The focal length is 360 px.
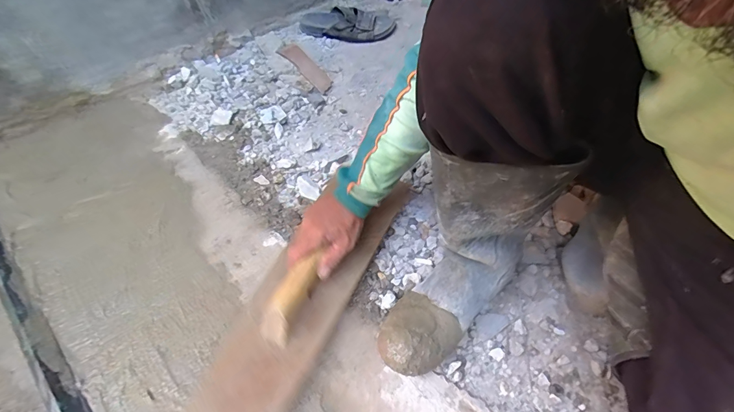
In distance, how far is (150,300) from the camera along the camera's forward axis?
58.1cm

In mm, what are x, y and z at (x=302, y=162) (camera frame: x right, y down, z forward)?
(-142, -97, 800)

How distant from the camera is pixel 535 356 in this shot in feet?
1.819

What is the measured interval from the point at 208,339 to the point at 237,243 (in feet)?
0.549

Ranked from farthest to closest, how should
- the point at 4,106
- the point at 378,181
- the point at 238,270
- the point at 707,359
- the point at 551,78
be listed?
the point at 4,106, the point at 238,270, the point at 378,181, the point at 707,359, the point at 551,78

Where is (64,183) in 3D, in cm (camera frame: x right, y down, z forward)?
(-62.2, -4.6, 74.5)

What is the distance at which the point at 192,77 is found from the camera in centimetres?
91.9

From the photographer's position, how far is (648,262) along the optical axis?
1.251 ft

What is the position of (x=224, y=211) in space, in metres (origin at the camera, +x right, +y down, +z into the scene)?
(-0.272, 0.011, 0.692)

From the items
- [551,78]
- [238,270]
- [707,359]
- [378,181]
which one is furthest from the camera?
[238,270]

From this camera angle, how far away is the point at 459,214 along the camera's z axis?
1.401 feet

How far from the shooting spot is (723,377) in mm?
308

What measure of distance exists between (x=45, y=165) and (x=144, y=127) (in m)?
0.206

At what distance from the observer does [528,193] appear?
360 mm

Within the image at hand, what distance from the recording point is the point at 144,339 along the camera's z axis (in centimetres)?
54.2

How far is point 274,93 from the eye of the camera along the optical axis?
0.930m

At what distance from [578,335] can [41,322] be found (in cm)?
83.9

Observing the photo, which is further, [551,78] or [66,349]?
[66,349]

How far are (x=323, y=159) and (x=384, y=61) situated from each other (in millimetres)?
403

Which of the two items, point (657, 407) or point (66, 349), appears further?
point (66, 349)

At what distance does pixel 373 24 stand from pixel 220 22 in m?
0.433

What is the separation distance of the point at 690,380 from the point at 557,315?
28.1 centimetres
